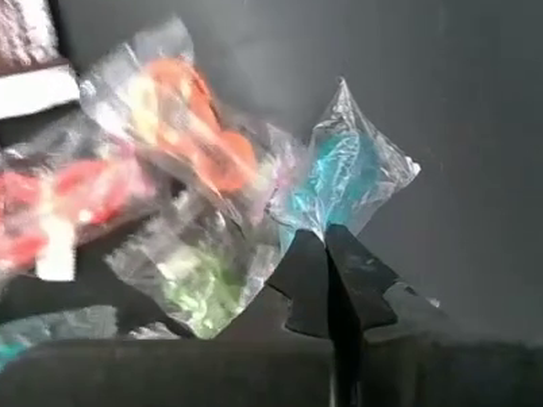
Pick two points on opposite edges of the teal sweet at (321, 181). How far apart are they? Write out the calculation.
Physical span ~ 4.5 cm
Edges: (278, 223), (376, 130)
Span in pixels = sqrt((376 - 278)**2 + (223 - 130)**2) = 135 px
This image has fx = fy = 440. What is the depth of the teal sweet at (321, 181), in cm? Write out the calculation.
Depth = focal length * physical span / span in pixels = 440 * 4.5 / 135 = 14.7 cm
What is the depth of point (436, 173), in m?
0.151
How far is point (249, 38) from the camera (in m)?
0.141
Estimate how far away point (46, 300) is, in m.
0.134
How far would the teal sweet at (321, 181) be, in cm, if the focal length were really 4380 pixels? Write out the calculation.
Depth = focal length * physical span / span in pixels = 4380 * 4.5 / 135 = 146.0 cm
